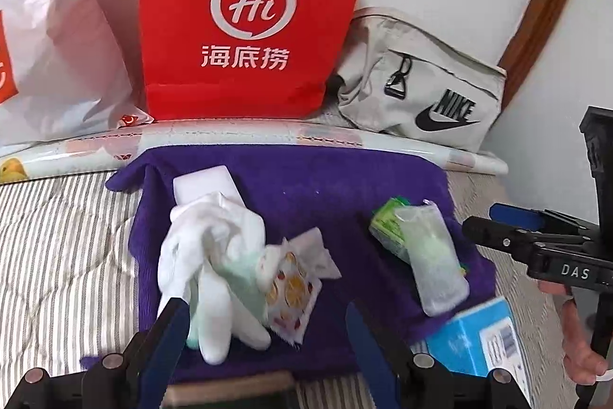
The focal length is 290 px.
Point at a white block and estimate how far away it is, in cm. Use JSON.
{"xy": [204, 184], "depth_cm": 23.6}
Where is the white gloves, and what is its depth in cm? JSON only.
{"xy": [211, 269], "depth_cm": 18.2}
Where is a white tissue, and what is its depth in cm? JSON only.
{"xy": [311, 253], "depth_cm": 24.8}
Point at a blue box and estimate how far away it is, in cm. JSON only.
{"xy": [476, 340], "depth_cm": 18.7}
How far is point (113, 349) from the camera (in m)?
0.190
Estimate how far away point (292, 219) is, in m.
0.282
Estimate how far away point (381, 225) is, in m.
0.266
